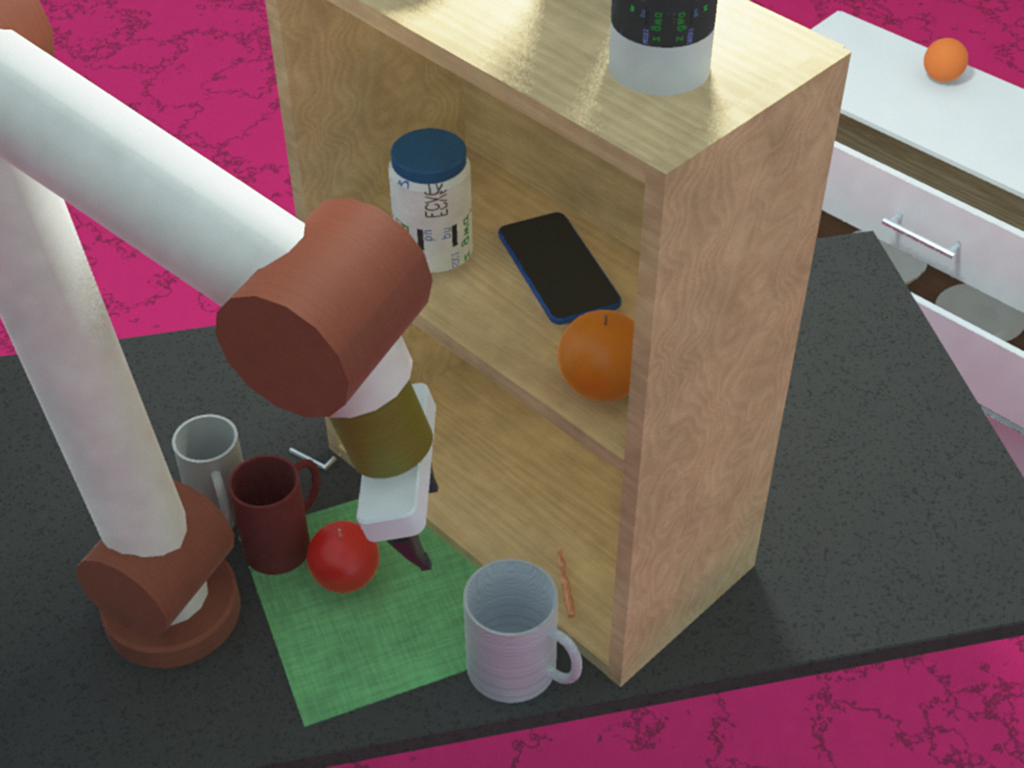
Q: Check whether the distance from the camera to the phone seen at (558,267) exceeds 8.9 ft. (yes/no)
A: No
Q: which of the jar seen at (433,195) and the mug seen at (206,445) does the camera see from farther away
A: mug
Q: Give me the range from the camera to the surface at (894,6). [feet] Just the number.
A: 12.3
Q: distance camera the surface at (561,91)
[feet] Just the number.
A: 3.4
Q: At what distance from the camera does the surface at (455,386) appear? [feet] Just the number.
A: 5.6
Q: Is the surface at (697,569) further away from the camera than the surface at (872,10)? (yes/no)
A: No
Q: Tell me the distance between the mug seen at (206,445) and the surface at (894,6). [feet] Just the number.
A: 9.1
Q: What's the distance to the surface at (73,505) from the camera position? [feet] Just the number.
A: 5.2
